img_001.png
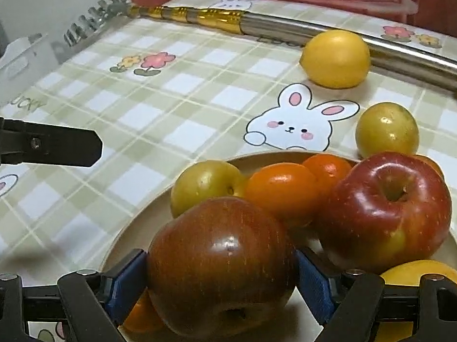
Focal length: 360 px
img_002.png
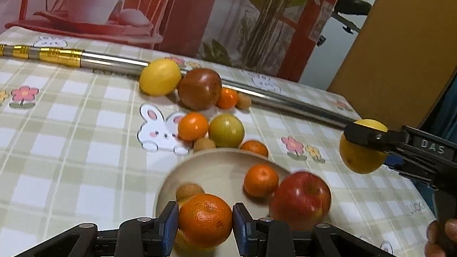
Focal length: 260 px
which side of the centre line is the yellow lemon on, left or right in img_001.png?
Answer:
right
